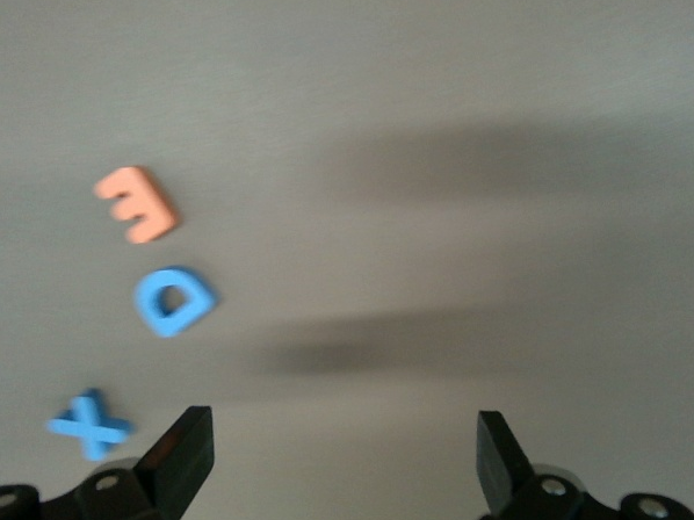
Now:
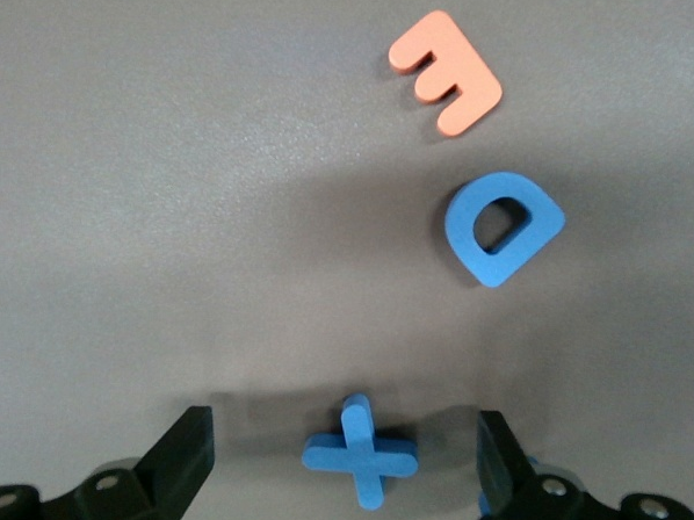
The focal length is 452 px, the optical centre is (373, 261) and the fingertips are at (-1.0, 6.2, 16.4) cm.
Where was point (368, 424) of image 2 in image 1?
[90, 409]
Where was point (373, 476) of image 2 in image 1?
[95, 440]
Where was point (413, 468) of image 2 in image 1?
[125, 438]
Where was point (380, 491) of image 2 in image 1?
[99, 450]
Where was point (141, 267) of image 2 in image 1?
out of view
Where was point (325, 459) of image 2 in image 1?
[62, 427]
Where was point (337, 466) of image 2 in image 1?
[70, 432]
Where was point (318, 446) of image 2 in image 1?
[57, 418]
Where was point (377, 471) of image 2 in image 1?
[99, 438]
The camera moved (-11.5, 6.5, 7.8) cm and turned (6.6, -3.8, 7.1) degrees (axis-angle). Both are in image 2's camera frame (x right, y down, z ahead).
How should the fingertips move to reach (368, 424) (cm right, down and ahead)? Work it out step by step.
Same point in image 1: (90, 409)
Lens distortion: small
Without the rotation = (90, 409) rotated by (-6.6, 3.8, -7.1) degrees = (141, 495)
Shift in x = 141 - 368 = -227 px
Pixels from centre = 141 - 373 = -232 px
Depth = (focal length * move right - pixels from centre * move ahead) / shift = (452 * (-11.5) - (-232) * 7.8) / (-227) = (-5198 - (-1809.6)) / (-227) = -3388.4 / (-227) = 14.9 cm
Right of the camera = (x - centre x) * depth / focal length = (368 - 373) * 14.9 / 452 = -0.2 cm
Down from the camera = (y - centre y) * depth / focal length = (424 - 261) * 14.9 / 452 = 5.4 cm
From the fingertips = (right, down, depth) - fingertips = (-0.2, 5.4, 14.9) - (-1.0, 6.2, 16.4) = (0.8, -0.8, -1.5) cm
Between the fingers? yes
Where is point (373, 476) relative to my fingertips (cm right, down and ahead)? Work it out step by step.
Same point in image 1: (95, 440)
Lens distortion: small
Without the rotation = (95, 440) rotated by (-6.6, 3.8, -7.1) degrees = (148, 528)
Shift in x = 148 - 373 = -225 px
Pixels from centre = 148 - 373 = -225 px
Depth = (focal length * move right - pixels from centre * move ahead) / shift = (452 * (-11.5) - (-225) * 7.8) / (-225) = (-5198 - (-1755)) / (-225) = -3443 / (-225) = 15.3 cm
Right of the camera = (x - centre x) * depth / focal length = (373 - 373) * 15.3 / 452 = 0.0 cm
Down from the camera = (y - centre y) * depth / focal length = (476 - 261) * 15.3 / 452 = 7.3 cm
From the fingertips = (right, down, depth) - fingertips = (0.0, 7.3, 15.3) - (-1.0, 6.2, 16.4) = (1.0, 1.1, -1.1) cm
Between the fingers? maybe
